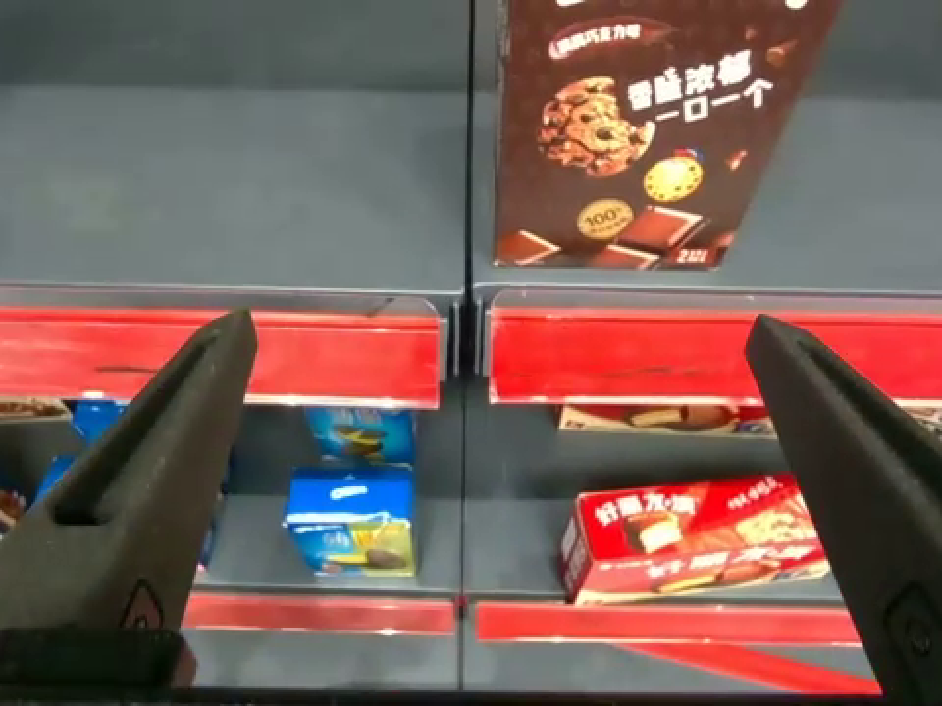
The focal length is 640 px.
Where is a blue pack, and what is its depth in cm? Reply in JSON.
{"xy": [348, 512], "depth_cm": 49.7}
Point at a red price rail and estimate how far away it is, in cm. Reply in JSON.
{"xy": [587, 346], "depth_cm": 25.1}
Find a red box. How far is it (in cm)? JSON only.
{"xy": [662, 540], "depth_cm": 49.9}
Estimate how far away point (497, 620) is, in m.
0.59
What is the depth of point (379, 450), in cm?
61.4
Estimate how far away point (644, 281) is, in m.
0.25
